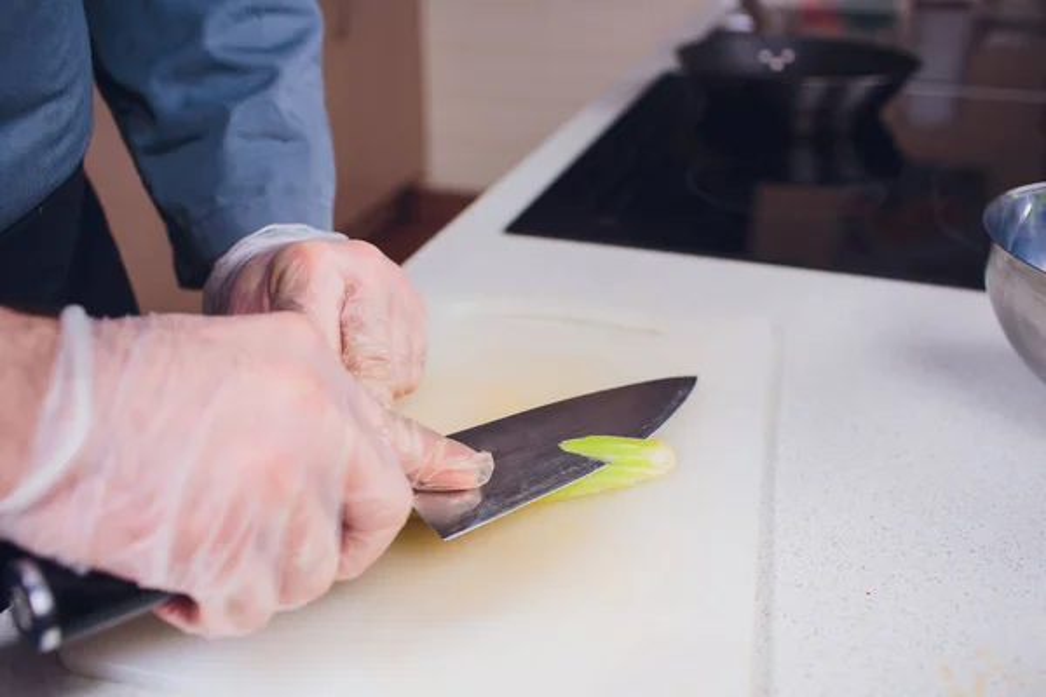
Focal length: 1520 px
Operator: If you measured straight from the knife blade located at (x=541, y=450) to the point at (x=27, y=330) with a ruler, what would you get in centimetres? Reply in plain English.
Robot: A straight line from the knife blade located at (x=541, y=450) to the point at (x=27, y=330) would be 33.3 centimetres long.
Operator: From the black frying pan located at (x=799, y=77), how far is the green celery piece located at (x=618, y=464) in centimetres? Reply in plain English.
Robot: The green celery piece located at (x=618, y=464) lies at a distance from the black frying pan located at (x=799, y=77) of about 65.8 centimetres.
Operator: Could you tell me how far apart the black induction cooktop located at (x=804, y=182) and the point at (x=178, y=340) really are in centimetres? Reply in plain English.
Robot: The black induction cooktop located at (x=804, y=182) and the point at (x=178, y=340) sit about 78.8 centimetres from each other.
